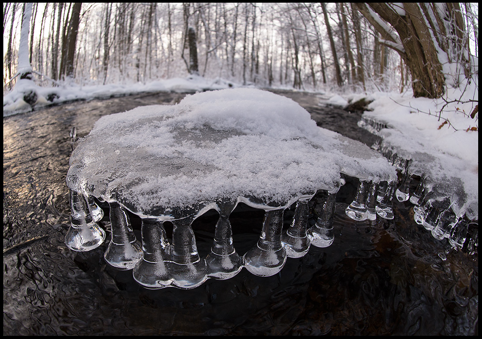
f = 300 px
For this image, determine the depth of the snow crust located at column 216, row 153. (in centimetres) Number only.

43.3

